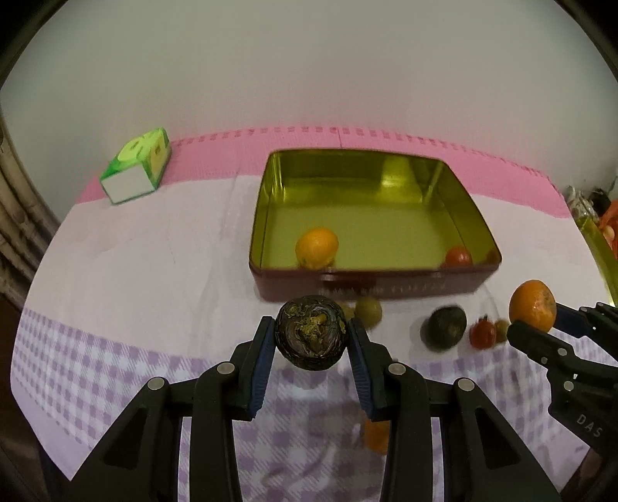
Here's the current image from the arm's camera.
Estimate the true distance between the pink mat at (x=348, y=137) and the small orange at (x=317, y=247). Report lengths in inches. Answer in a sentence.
In the real scene, the pink mat at (x=348, y=137) and the small orange at (x=317, y=247) are separated by 10.9 in, point to point.
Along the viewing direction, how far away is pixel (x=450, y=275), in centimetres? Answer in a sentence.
Measured from the camera, pixel (x=450, y=275) is 17.9 cm away.
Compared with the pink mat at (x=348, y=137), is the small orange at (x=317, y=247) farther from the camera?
No.
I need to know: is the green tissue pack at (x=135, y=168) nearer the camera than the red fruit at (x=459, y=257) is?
No.
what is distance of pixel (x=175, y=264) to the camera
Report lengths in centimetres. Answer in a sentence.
The depth of pixel (x=175, y=264) is 23.1 cm.
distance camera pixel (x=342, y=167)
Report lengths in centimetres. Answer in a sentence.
In camera coordinates, pixel (x=342, y=167) has a depth of 29.1 cm.
